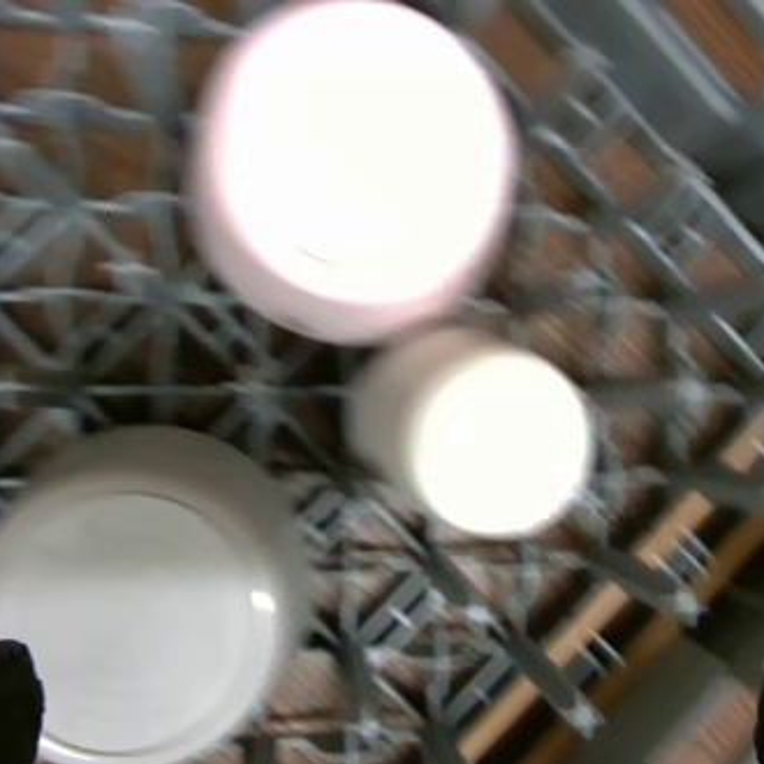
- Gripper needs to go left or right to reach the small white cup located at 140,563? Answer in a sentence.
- I'd say left.
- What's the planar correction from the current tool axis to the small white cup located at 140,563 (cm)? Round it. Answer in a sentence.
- The gripper should go 8 cm left and 7 cm down.
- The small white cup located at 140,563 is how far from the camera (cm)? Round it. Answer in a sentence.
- That's 23 cm.
